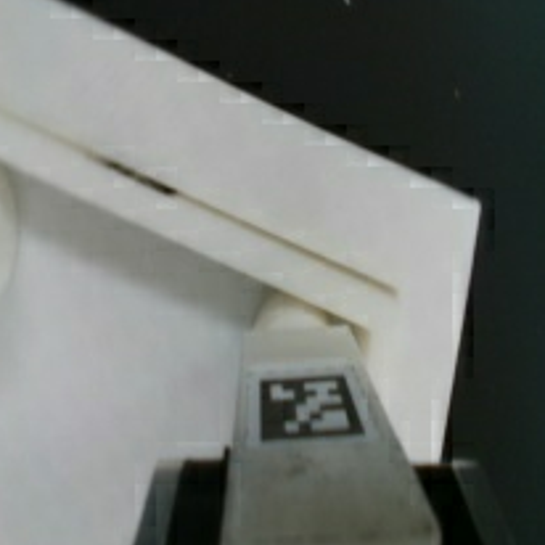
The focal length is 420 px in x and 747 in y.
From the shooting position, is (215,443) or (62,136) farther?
(215,443)

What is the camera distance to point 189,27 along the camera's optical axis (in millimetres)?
144

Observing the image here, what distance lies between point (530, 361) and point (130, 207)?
0.141 m

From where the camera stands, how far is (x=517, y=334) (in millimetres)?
150

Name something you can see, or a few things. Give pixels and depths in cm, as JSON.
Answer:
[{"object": "panel", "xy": [146, 294], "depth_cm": 14.9}, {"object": "round socket", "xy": [305, 313], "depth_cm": 12.5}]

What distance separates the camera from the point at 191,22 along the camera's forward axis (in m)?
0.143

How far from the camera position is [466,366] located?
0.496ft

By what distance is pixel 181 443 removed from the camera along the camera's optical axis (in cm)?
15.3

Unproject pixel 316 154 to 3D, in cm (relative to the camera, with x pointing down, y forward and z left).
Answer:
(-1.9, 11.8, -1.2)

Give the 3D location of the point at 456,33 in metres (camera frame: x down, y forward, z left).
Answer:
(-0.047, 0.143, -0.064)

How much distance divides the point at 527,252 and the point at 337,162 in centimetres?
8.1

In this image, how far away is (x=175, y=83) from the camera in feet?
0.385

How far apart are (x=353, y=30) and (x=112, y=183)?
83mm

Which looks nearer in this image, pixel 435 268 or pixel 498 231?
pixel 435 268

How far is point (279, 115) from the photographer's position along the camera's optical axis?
11.7 cm

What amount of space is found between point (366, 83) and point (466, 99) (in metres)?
0.036

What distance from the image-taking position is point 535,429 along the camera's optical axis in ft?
0.501
